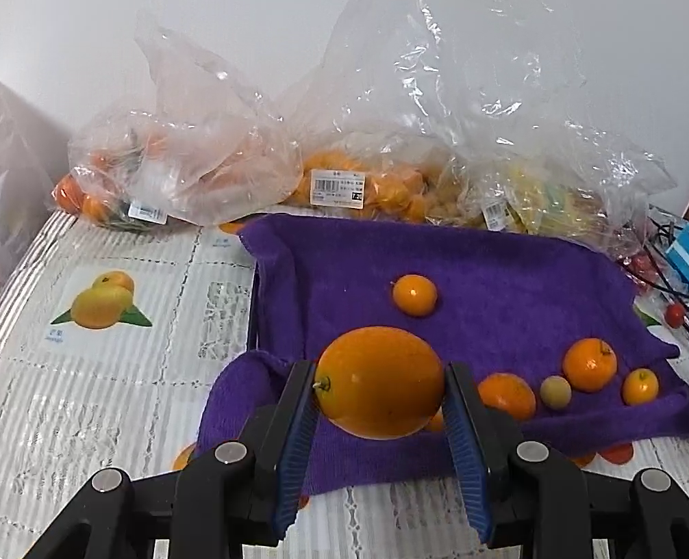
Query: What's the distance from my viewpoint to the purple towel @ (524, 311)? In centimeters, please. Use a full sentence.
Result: In this image, the depth of the purple towel @ (524, 311) is roughly 35.1 cm.
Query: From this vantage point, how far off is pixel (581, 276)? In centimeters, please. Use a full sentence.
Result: Pixel (581, 276) appears at a camera distance of 37.8 cm.
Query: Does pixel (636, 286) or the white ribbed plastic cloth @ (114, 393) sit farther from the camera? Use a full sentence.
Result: Between pixel (636, 286) and the white ribbed plastic cloth @ (114, 393), the more distant from the lens is pixel (636, 286).
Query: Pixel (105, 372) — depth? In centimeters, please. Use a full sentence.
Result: Pixel (105, 372) lies at roughly 25.7 cm from the camera.
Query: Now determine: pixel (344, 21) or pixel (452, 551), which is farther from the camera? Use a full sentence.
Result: Of pixel (344, 21) and pixel (452, 551), the one farther from the camera is pixel (344, 21).
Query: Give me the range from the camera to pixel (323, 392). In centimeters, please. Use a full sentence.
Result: The camera is separated from pixel (323, 392) by 10.4 cm.
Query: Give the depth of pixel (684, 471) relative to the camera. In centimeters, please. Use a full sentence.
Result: From where the picture was taken, pixel (684, 471) is about 23.1 cm away.
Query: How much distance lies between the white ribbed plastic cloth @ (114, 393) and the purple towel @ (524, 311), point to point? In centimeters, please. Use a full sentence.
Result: The vector from the white ribbed plastic cloth @ (114, 393) to the purple towel @ (524, 311) has a length of 33.8 cm.
